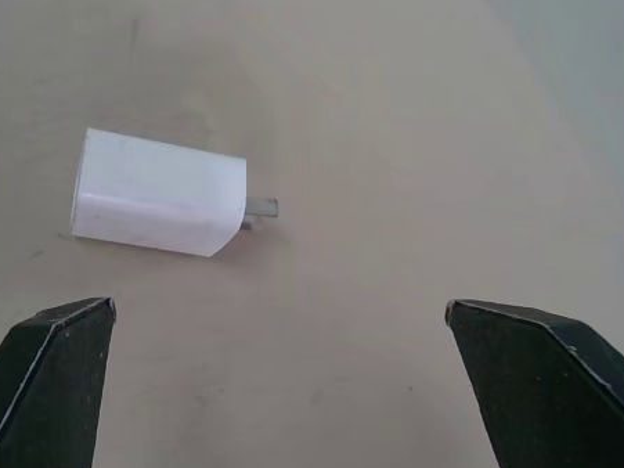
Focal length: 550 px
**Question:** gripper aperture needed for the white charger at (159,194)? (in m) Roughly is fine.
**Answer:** approximately 0.03 metres

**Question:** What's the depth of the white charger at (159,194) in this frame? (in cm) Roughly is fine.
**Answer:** approximately 14 centimetres

